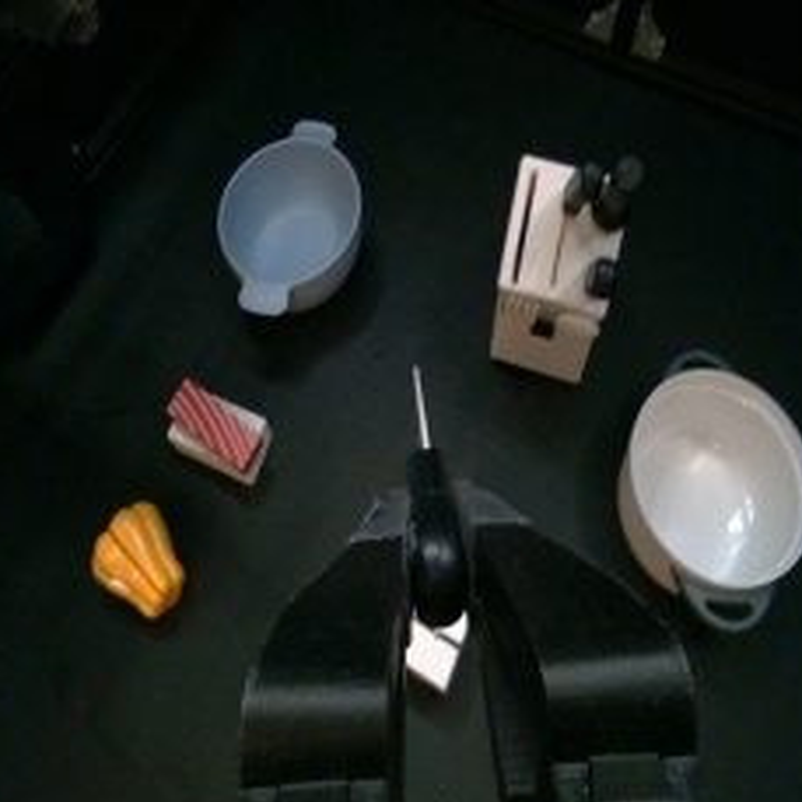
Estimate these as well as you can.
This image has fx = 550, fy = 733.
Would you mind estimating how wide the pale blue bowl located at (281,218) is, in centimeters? 13 cm
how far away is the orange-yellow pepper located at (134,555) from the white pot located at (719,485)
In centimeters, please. 44 cm
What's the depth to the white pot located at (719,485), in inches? 16 in
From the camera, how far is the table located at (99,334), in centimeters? 53 cm
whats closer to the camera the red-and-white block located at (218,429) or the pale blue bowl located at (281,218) the red-and-white block
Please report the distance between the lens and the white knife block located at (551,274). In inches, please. 14 in
